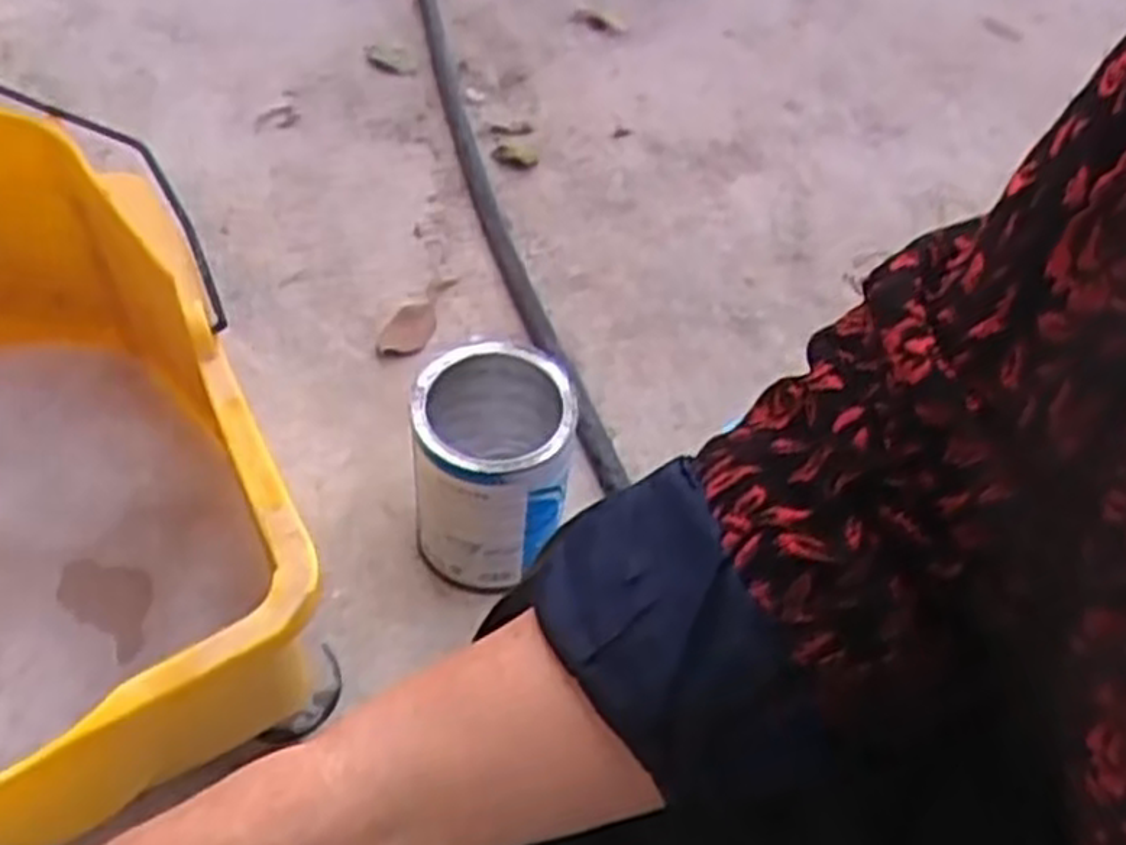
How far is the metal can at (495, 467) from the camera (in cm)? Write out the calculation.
Edges: (490, 341), (490, 592)
Physical span ≈ 20.8 cm
Apparent span = 592 - 341 = 251 px
Focal length ≈ 1040 px
Depth = focal length * physical span / apparent span = 1040 * 20.8 / 251 = 86.2 cm
